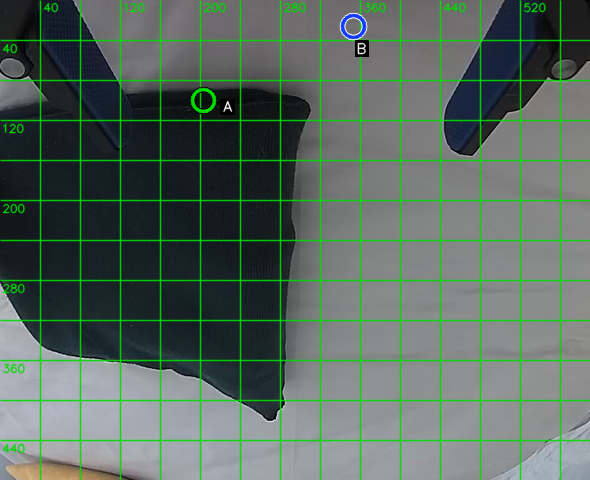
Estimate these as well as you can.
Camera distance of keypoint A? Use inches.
7.5 inches
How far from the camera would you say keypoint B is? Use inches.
6.4 inches
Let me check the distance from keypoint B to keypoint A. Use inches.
3.4 inches
